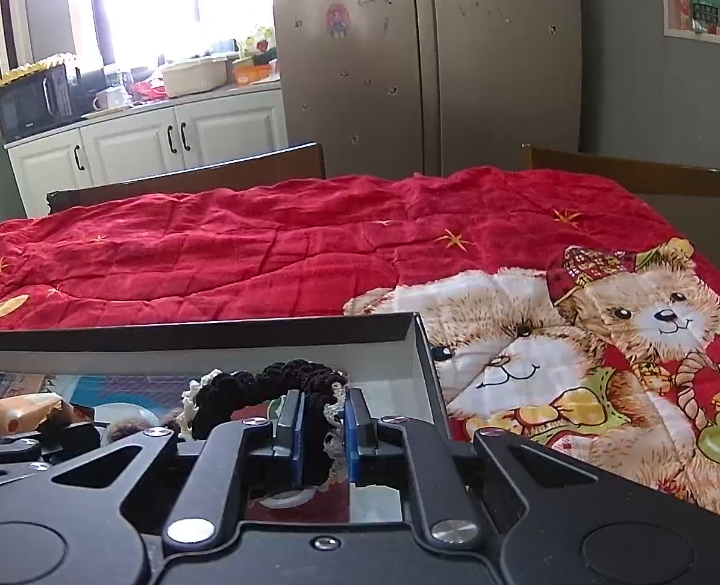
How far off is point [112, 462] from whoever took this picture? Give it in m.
~0.070 meters.

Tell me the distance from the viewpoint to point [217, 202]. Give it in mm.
~461 millimeters.

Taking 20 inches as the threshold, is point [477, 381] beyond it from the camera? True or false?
False.

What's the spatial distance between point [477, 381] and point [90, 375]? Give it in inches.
~8.6 inches.

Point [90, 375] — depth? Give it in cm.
~22.5 centimeters.

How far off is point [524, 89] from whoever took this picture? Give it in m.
~1.177 meters.

